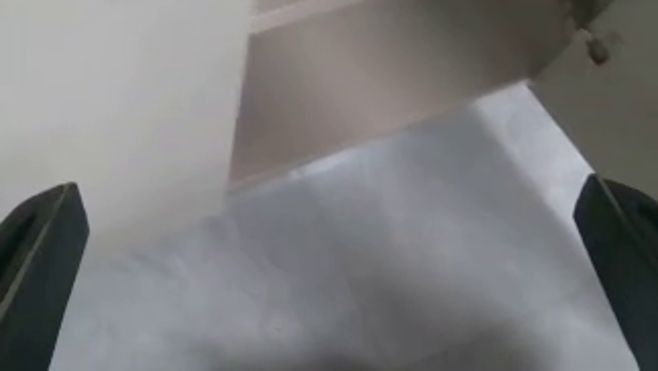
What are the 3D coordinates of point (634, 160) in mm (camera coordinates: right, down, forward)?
(310, -25, 696)

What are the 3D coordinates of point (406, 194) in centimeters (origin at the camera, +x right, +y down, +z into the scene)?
(9.1, 1.2, 80.0)

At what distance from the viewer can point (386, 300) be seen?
76.1 cm

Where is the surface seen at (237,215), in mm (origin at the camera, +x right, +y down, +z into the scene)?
(-103, 34, 744)

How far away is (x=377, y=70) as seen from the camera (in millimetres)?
705

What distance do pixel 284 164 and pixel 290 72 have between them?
9.4cm

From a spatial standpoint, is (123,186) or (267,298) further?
(267,298)

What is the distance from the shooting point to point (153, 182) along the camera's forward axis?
487mm

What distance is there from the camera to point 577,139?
2.460 feet

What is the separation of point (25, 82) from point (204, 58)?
93 mm

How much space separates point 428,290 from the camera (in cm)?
77.7

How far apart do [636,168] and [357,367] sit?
359 mm

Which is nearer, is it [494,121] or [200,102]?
[200,102]

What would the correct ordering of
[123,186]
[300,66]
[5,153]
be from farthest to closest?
1. [300,66]
2. [123,186]
3. [5,153]

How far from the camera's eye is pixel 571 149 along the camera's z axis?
2.865 feet

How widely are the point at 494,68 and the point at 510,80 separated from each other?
2.2cm

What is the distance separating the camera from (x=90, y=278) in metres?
0.692

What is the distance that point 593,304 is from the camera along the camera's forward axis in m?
0.831

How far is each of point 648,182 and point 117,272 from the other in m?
0.560

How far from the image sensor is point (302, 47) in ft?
2.250

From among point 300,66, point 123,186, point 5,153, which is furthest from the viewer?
point 300,66

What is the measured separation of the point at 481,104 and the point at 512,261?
0.653 feet

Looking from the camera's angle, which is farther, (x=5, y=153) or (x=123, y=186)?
(x=123, y=186)
